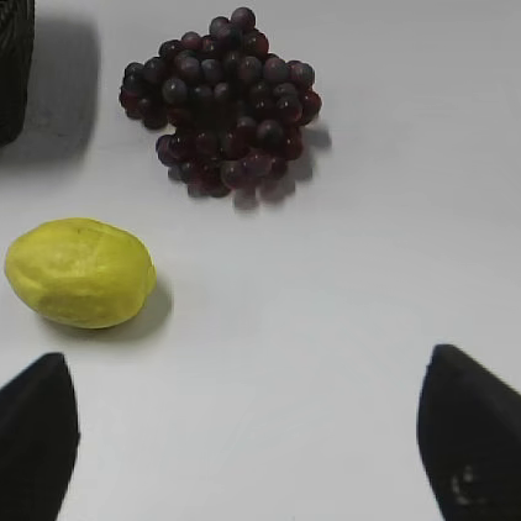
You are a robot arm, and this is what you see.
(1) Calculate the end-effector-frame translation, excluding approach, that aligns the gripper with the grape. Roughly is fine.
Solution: left by 12 mm / up by 5 mm
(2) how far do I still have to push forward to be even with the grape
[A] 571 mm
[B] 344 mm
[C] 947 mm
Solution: B
